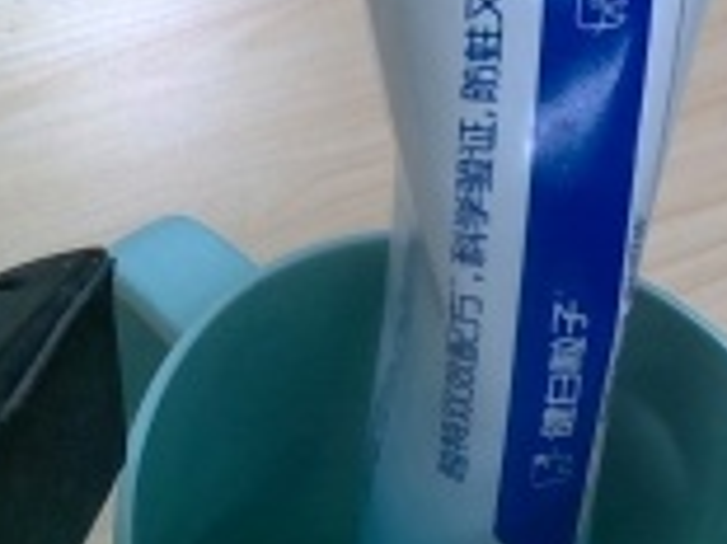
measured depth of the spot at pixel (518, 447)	10.1cm.
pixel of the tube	(565, 147)
